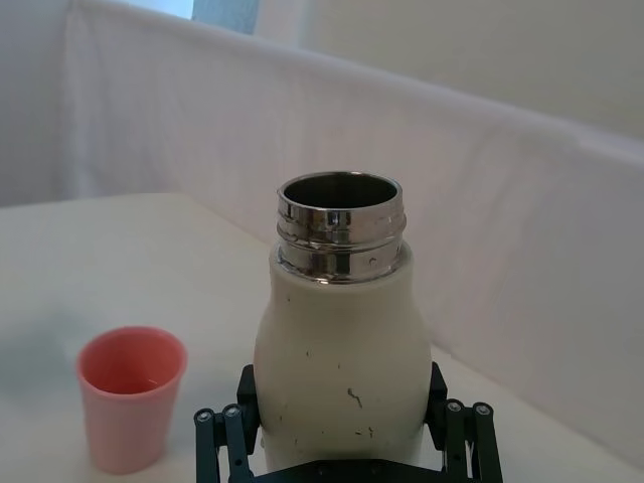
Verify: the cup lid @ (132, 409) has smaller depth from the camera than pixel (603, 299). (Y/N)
Y
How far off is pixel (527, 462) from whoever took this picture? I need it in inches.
I'd say 15.0 inches.
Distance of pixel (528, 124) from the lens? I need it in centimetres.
Estimated at 39.6 centimetres.
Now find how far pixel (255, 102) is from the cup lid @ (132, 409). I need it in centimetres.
Estimated: 47.5 centimetres.
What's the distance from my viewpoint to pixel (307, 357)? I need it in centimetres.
Pixel (307, 357) sits about 12.7 centimetres away.
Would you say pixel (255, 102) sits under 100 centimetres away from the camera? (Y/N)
Y
